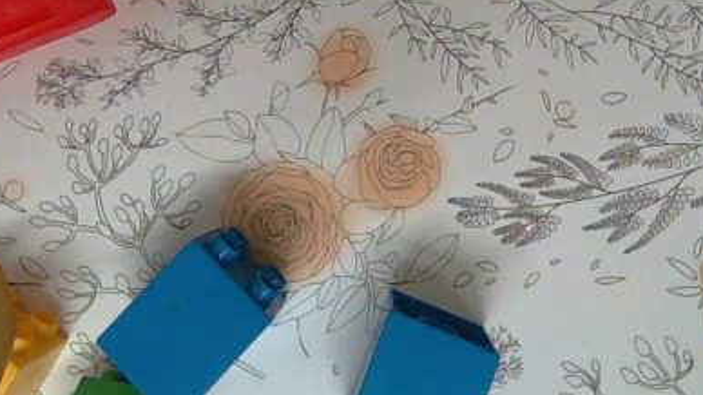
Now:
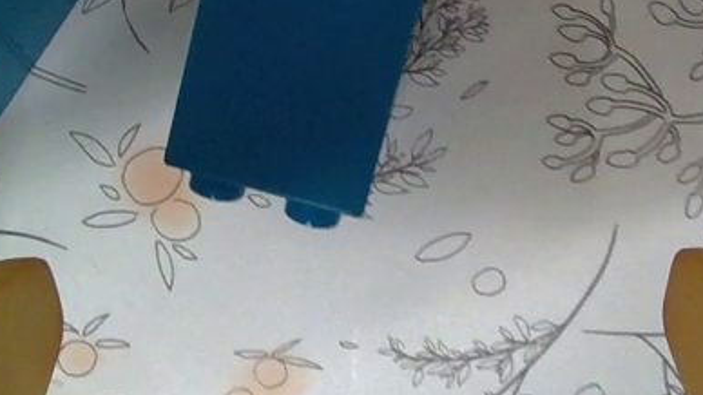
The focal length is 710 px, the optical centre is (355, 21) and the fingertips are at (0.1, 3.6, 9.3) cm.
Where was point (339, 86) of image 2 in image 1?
out of view
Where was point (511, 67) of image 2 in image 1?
out of view
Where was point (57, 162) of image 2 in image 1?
out of view
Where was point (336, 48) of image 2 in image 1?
[447, 392]
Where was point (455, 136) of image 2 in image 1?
out of view
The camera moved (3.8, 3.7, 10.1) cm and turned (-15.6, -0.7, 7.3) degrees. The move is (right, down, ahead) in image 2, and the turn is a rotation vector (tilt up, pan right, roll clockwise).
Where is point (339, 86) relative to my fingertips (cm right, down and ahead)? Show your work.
Match in image 1: out of view, so can't triangulate
Depth ~ 10.4 cm
Right of the camera = (x - centre x) * depth / focal length = (339 - 355) * 10.4 / 710 = -0.2 cm
Down from the camera = (y - centre y) * depth / focal length = (86 - 21) * 10.4 / 710 = 1.0 cm
Offset = (right, down, depth) - fingertips = (-0.2, 1.0, 10.4) - (0.1, 3.6, 9.3) = (-0.3, -2.6, 1.1) cm
Is that point where the fingertips would close? no
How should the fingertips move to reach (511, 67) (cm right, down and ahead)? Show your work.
Match in image 1: out of view, so can't triangulate
Depth ~ 13.4 cm
Right of the camera = (x - centre x) * depth / focal length = (511 - 355) * 13.4 / 710 = 2.9 cm
Down from the camera = (y - centre y) * depth / focal length = (67 - 21) * 13.4 / 710 = 0.9 cm
Offset = (right, down, depth) - fingertips = (2.9, 0.9, 13.4) - (0.1, 3.6, 9.3) = (2.8, -2.7, 4.1) cm
Is that point where the fingertips would close? no
